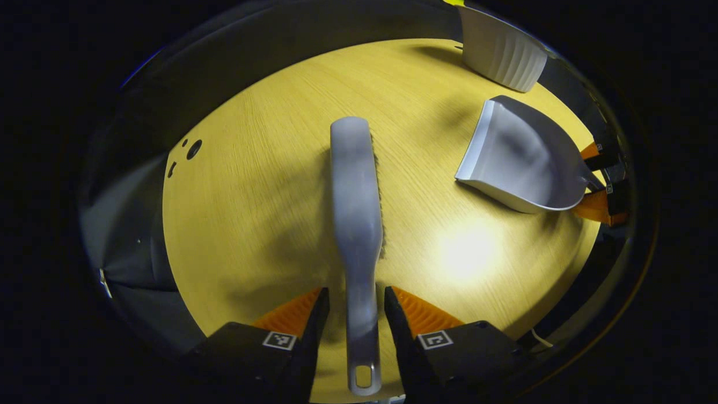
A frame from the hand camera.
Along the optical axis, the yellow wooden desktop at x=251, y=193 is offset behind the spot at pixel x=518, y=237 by 2.1 inches.
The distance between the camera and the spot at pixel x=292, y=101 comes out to 9.6 inches.
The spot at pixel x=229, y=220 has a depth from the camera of 7.6 inches.
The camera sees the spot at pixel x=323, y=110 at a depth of 8.9 inches.
